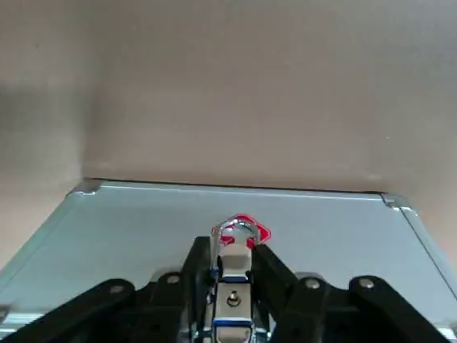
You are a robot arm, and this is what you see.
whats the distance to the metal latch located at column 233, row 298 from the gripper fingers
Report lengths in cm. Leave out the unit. 2.3
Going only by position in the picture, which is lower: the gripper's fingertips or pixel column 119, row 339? pixel column 119, row 339
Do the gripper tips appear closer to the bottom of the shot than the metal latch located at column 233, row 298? no
